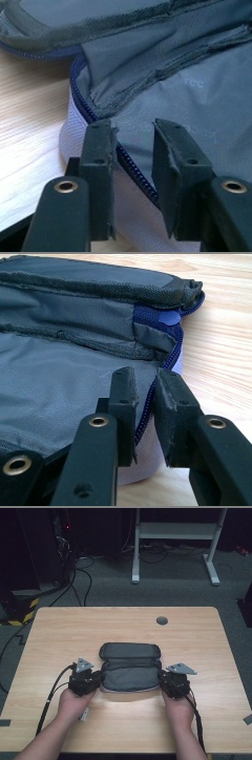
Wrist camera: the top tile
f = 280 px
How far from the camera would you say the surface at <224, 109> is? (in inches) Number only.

7.1

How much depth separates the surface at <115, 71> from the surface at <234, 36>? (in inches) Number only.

2.0

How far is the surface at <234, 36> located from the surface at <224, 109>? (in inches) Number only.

2.9

